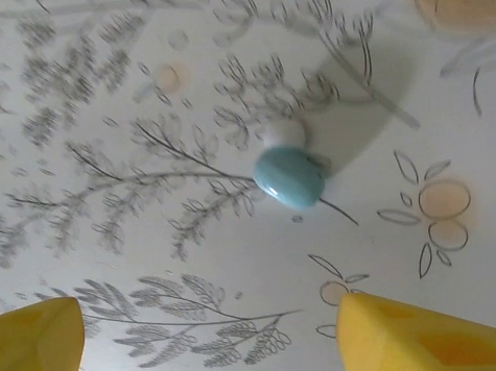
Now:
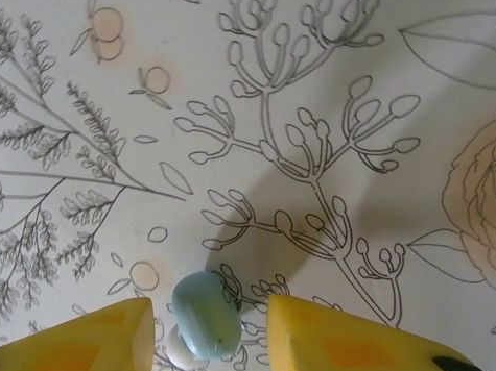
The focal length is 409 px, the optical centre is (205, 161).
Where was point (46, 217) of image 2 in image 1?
[87, 42]
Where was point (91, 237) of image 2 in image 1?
[125, 54]
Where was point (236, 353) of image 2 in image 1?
[239, 134]
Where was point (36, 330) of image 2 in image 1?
[70, 149]
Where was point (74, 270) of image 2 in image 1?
[108, 86]
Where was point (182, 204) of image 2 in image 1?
[200, 12]
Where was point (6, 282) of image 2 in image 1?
[50, 109]
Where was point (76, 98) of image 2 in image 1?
out of view
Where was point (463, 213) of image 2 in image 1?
out of view
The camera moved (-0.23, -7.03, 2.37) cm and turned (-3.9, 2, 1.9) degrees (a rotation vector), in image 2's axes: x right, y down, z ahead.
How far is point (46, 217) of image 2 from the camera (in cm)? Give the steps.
Match in image 1: (87, 42)
Lens distortion: small
With the camera's turn undone = (87, 42) rotated by (3.9, -2, -1.9) degrees = (64, 14)
Shift in y = 14 − 217 = -203 px
Pixels from centre = 14 − 161 = -147 px
Depth = (focal length × move down − pixels from centre × move ahead) ÷ shift = (409 × (-7.03) − (-147) × 2.37) ÷ (-203) = (-2875.27 − (-348.39)) ÷ (-203) = -2526.88 ÷ (-203) = 12.4 cm
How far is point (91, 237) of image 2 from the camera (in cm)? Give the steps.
Match in image 1: (125, 54)
Lens distortion: small
With the camera's turn undone = (125, 54) rotated by (3.9, -2, -1.9) degrees = (104, 26)
Shift in y = 26 − 237 = -211 px
Pixels from centre = 26 − 161 = -135 px
Depth = (focal length × move down − pixels from centre × move ahead) ÷ shift = (409 × (-7.03) − (-135) × 2.37) ÷ (-211) = (-2875.27 − (-319.95)) ÷ (-211) = -2555.32 ÷ (-211) = 12.1 cm
